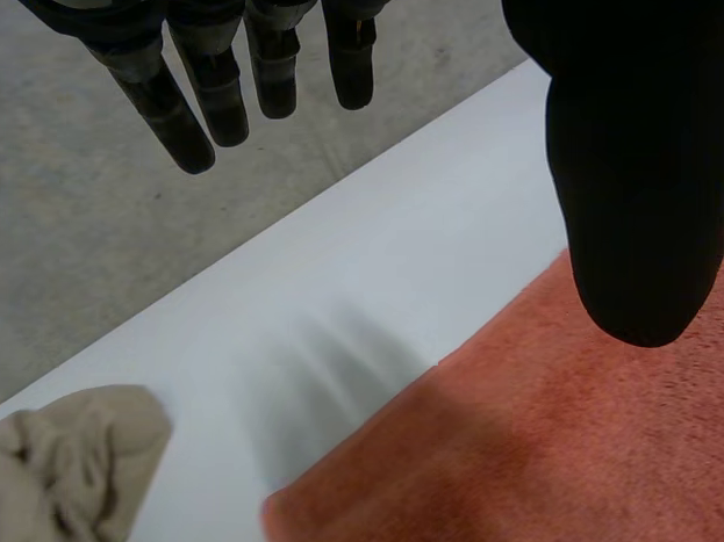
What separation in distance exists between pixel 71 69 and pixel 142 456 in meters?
0.342

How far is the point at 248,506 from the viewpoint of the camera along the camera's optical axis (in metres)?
0.220

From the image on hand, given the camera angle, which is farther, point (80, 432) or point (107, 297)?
point (107, 297)

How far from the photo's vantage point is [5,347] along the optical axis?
48.4 cm

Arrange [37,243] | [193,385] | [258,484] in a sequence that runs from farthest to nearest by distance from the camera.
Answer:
1. [37,243]
2. [193,385]
3. [258,484]

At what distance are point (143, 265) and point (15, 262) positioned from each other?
0.118 meters

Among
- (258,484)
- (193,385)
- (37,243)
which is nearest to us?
(258,484)

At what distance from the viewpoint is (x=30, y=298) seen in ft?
1.563

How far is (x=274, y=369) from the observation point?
0.976 feet

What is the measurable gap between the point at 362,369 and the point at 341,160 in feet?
1.095

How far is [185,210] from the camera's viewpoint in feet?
1.620

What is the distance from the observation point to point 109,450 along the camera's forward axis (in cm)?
27.3

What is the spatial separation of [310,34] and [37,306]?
0.404 metres

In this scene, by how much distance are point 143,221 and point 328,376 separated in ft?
1.058

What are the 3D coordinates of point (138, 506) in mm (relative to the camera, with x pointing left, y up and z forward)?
(124, -132, 251)

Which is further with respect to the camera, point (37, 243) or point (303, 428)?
point (37, 243)

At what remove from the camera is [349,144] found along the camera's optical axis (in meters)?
0.534

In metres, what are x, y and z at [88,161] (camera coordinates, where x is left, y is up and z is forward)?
(0.264, 0.106, 0.440)

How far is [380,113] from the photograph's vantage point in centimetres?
53.2

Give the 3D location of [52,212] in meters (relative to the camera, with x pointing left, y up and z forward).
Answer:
(0.306, 0.058, 0.450)

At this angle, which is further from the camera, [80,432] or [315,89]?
[315,89]

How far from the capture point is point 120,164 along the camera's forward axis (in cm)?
45.1

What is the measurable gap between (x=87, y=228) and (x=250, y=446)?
1.110 ft
